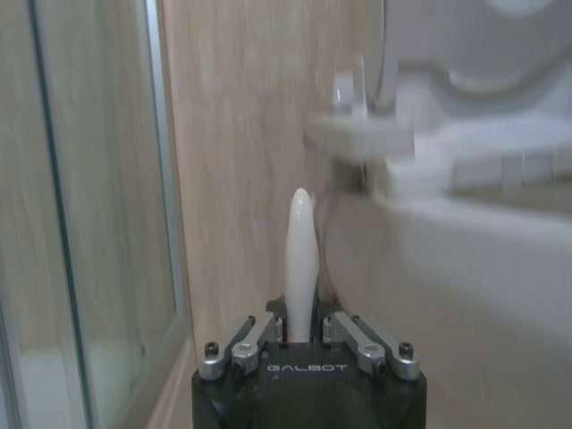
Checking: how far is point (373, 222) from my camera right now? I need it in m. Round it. 0.41
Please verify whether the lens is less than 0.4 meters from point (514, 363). yes
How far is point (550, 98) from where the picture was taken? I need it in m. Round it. 0.45
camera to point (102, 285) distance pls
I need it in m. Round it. 0.52
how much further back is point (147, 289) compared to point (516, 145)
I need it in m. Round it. 0.16
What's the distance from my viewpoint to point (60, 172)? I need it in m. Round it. 0.43
